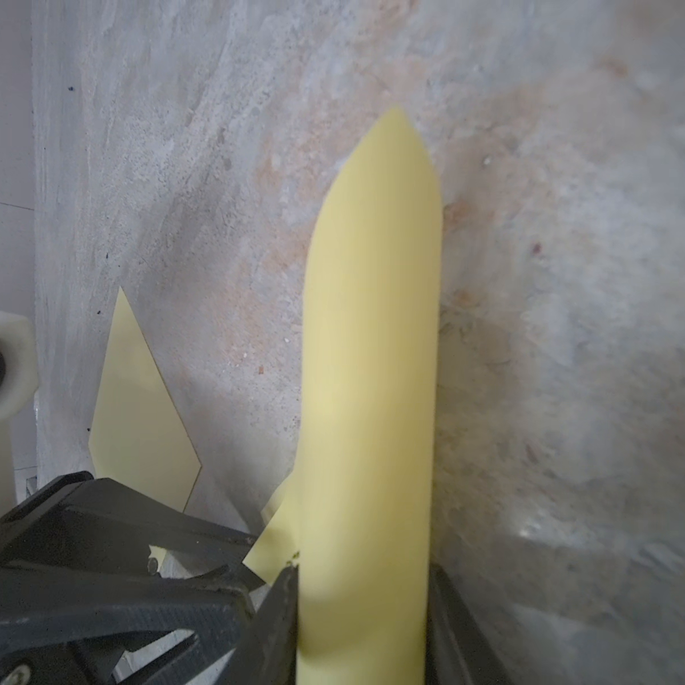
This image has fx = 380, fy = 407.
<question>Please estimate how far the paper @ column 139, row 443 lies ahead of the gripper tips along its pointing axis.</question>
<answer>0.13 m</answer>
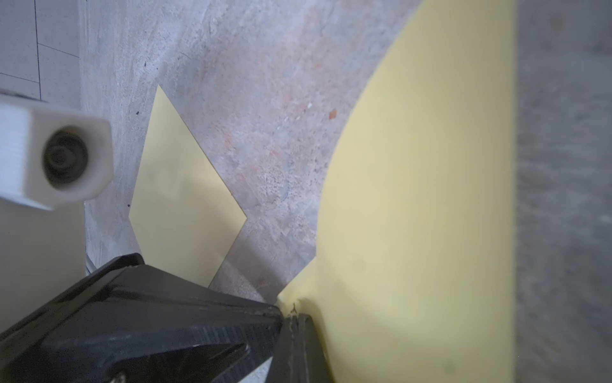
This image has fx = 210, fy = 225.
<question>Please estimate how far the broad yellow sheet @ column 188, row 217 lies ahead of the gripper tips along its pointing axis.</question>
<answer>0.08 m</answer>
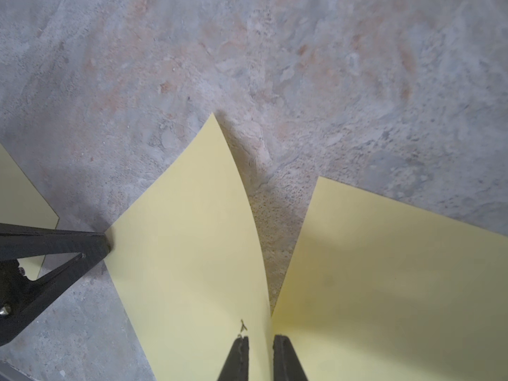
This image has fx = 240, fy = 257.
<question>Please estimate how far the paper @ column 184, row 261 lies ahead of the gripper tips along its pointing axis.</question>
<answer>0.07 m</answer>
